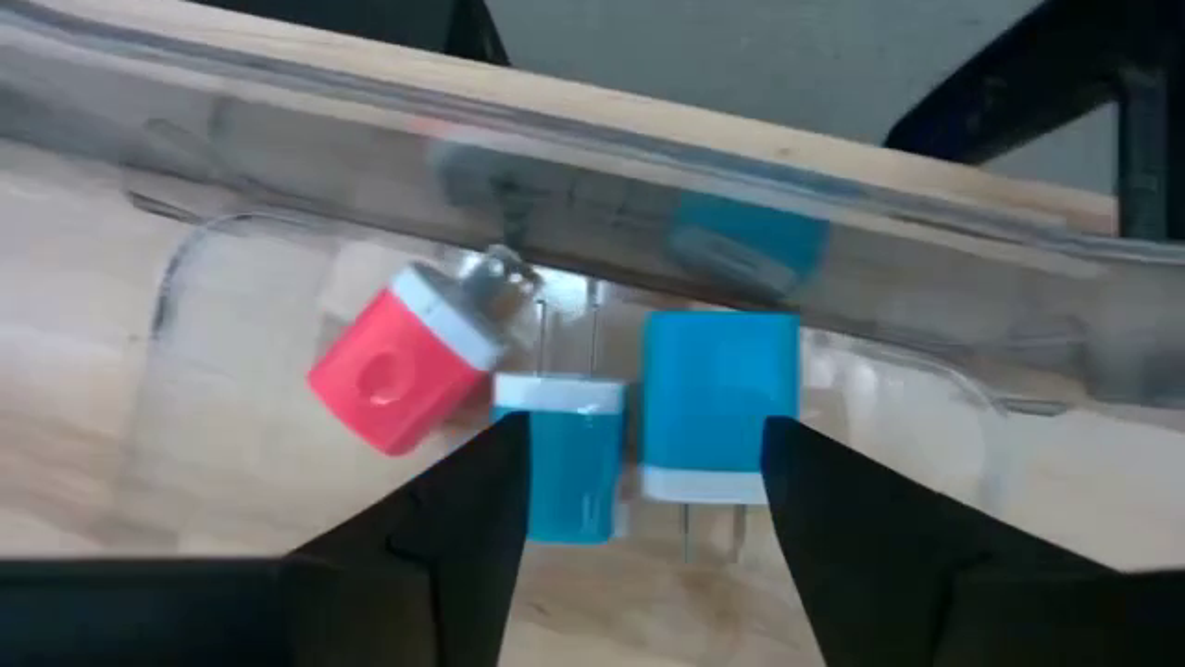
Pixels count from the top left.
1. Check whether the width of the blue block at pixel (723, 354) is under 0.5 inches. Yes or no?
No.
